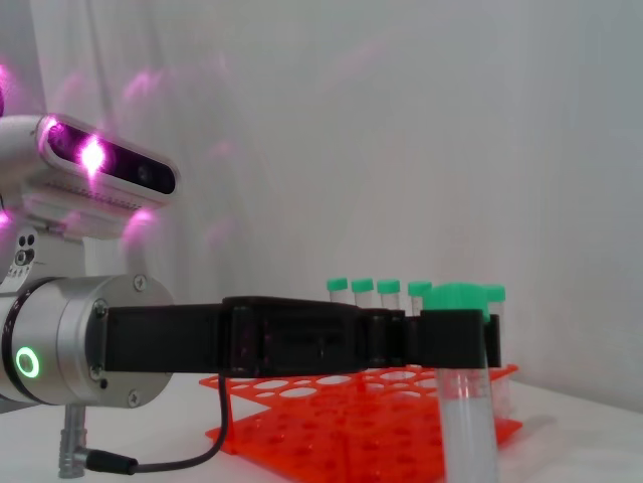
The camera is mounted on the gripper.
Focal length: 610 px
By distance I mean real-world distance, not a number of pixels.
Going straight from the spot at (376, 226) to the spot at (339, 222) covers 2.4 in.
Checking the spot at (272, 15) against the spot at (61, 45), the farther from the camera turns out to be the spot at (61, 45).
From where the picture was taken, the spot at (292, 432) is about 17.7 in away.
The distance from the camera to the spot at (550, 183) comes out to 20.7 in.
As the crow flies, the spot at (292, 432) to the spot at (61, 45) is 40.3 in.
